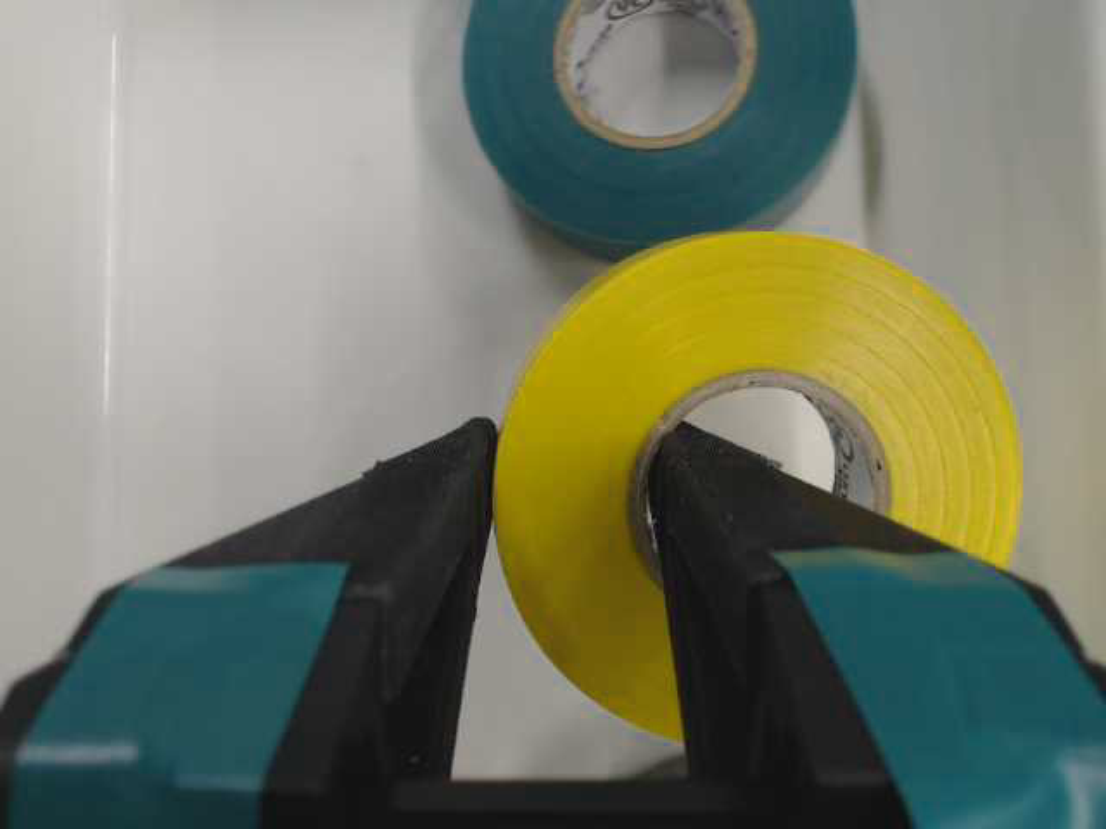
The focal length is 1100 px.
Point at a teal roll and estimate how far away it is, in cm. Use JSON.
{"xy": [616, 197], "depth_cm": 19.6}
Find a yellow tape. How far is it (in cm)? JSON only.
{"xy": [704, 310], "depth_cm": 13.2}
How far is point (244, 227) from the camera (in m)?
0.231
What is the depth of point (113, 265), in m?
0.236
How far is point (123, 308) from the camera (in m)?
0.235
